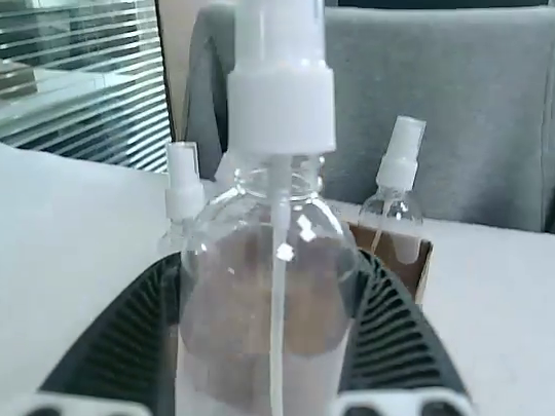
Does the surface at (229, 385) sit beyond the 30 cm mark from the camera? no
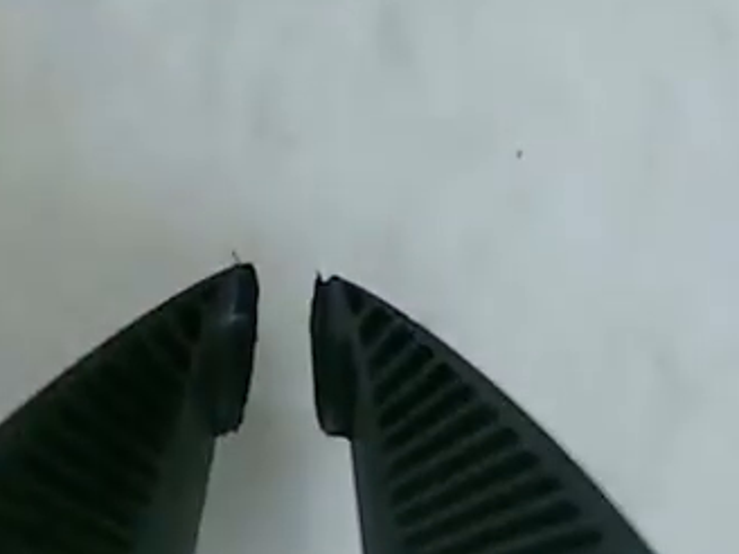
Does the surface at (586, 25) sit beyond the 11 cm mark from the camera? yes
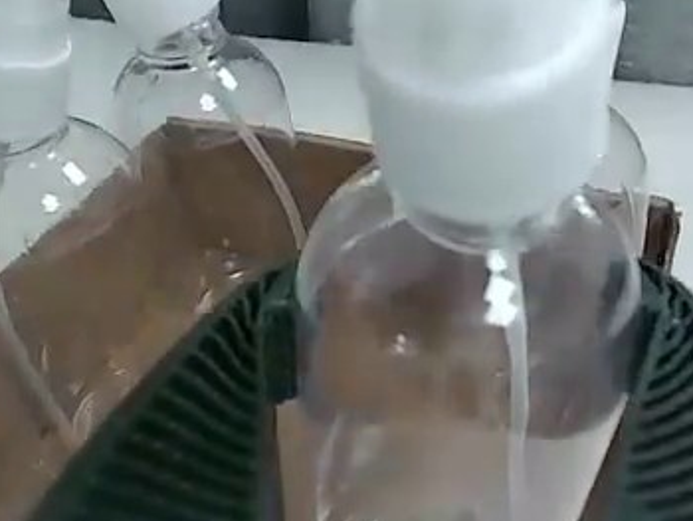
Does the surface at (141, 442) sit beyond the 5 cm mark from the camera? yes
